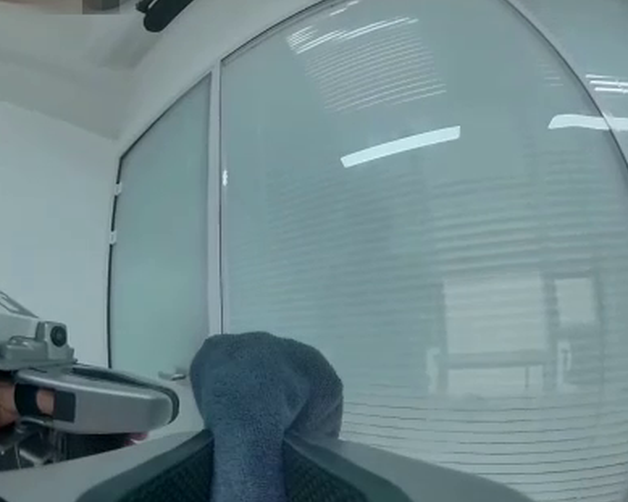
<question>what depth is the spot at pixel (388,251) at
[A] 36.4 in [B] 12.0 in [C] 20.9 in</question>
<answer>[C]</answer>
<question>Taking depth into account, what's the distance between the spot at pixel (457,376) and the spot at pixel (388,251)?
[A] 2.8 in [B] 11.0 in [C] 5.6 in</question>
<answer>[B]</answer>
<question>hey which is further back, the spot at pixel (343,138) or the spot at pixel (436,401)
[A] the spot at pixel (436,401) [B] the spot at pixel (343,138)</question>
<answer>[B]</answer>
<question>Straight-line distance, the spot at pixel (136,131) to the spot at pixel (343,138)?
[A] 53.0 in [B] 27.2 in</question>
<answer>[A]</answer>
